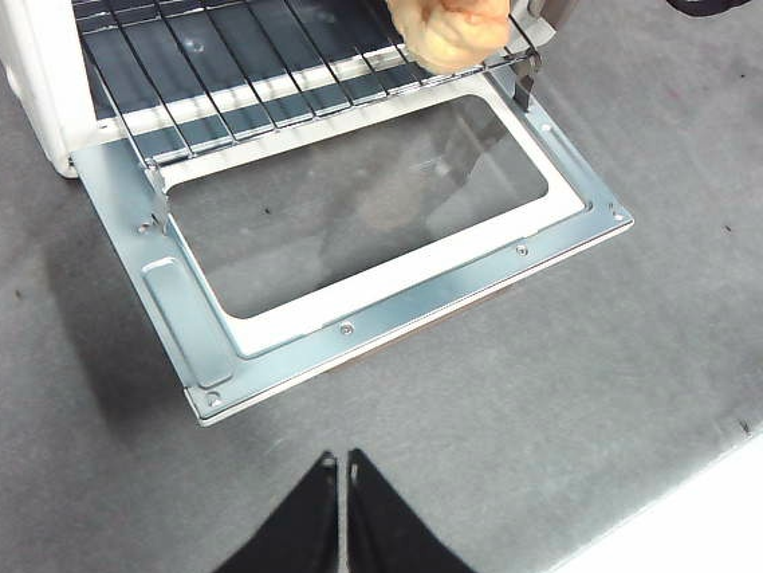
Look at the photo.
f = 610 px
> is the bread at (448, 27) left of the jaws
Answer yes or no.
no
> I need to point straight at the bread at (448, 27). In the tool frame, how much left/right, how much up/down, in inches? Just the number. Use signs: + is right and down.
(2.1, -4.1)
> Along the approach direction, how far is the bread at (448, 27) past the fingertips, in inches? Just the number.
8.9
